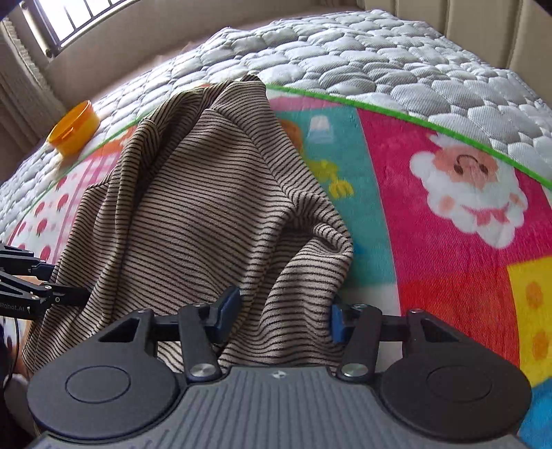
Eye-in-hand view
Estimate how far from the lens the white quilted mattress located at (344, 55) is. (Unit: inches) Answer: Its depth is about 13.0 inches.
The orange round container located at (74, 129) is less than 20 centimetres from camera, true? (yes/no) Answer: No
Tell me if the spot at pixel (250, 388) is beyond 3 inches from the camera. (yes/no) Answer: No
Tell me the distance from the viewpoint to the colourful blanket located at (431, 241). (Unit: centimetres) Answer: The camera is 16.1 centimetres from the colourful blanket located at (431, 241).
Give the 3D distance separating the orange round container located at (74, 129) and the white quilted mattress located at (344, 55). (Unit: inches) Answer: It comes to 19.8 inches.
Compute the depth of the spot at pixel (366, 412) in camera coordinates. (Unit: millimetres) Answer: Depth: 41 millimetres.
